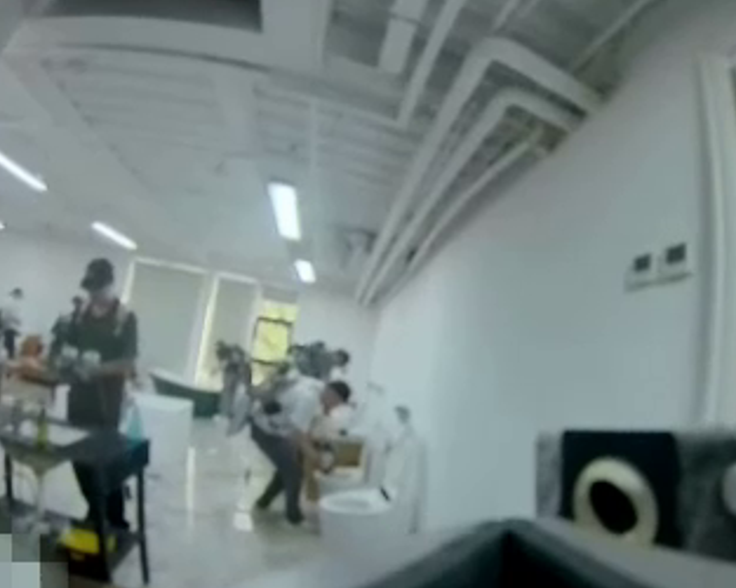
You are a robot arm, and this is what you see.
* **camera depth of the spot at pixel <342, 111>:** 2.22 metres
* **the spot at pixel <466, 149> depth estimate:** 1.68 metres
* **sensor-to-spot at pixel <353, 431> distance:** 3.67 metres
* **the spot at pixel <687, 281> distance from lens:** 0.58 metres
* **closer one (the spot at pixel <570, 116>, the spot at pixel <358, 497>):** the spot at pixel <570, 116>
* **straight-line distance the spot at pixel <570, 116> to the spot at pixel <342, 111>:** 1.44 metres
